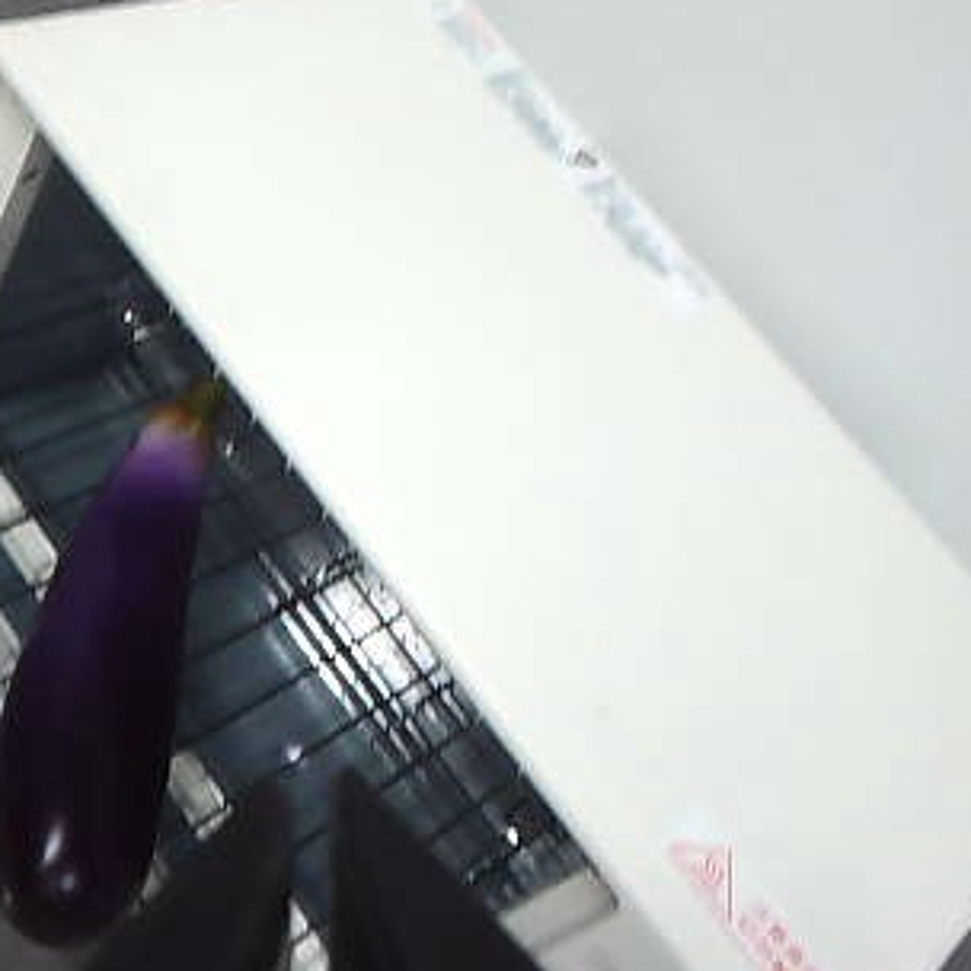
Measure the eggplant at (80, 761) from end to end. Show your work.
Actual size ≈ 15.4 cm
Opposite edges: (53, 944), (127, 455)
Size in the image = √((127 − 53)² + (944 − 455)²) = 495 px
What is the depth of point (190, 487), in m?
0.464
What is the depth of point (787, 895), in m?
0.358
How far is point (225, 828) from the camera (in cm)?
10.9
